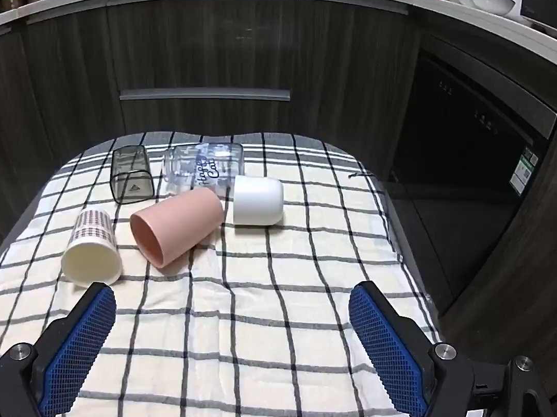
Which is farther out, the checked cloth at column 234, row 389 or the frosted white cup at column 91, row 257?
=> The frosted white cup lies farther out.
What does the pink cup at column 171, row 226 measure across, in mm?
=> Around 67 mm across.
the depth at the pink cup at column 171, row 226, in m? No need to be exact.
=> 0.36 m from the camera.
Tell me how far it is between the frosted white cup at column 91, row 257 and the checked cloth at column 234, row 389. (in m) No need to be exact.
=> About 0.21 m, straight-line.
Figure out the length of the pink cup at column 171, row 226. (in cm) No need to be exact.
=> Best guess, 12 cm.
